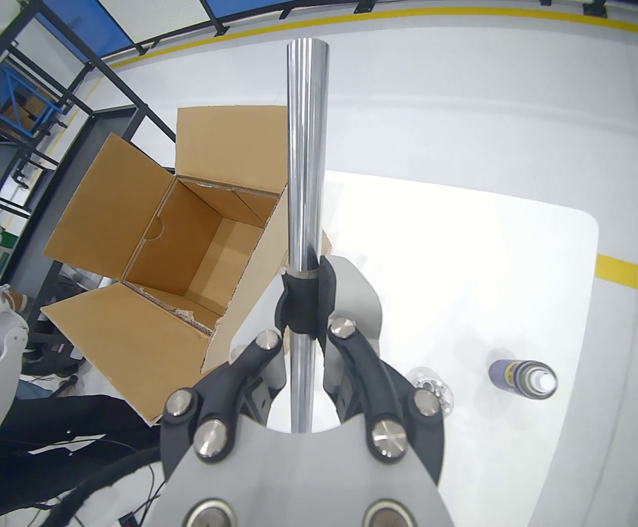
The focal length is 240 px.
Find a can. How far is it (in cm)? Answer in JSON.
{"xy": [523, 379], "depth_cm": 25.3}
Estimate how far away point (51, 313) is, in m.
0.344
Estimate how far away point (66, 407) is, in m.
0.782
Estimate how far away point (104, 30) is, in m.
2.331
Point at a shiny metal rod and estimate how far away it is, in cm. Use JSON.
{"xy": [305, 149], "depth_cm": 9.7}
